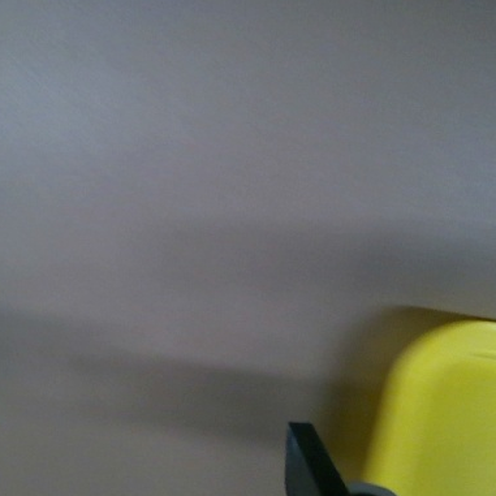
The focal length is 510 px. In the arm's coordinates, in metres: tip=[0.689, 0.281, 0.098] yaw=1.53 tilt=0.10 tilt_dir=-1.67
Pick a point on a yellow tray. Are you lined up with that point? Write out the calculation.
Yellow tray: at (483, 425)
Going straight down, the gripper lands at: (173, 345)
Gap right in the image: about 0.157 m
Gap up in the image: about -0.039 m
Image right, in the arm's axes = (cos(yaw), sin(yaw)) = (cos(1.53), sin(1.53)) = (0.041, 0.999)
Image up, in the arm's axes = (-sin(yaw), cos(yaw)) = (-0.999, 0.041)
Move = gap right * image right + gap up * image up = 0.157 * (0.041, 0.999) + (-0.039) * (-0.999, 0.041) = (0.045, 0.155) m
Goal = tip + move = (0.689, 0.281) + (0.045, 0.155) = (0.734, 0.436) m
Length of the move = sqrt(0.045^2 + 0.155^2) = 0.161 m
Lined up (within 0.02 m)? 0.161 >= 0.02, so no
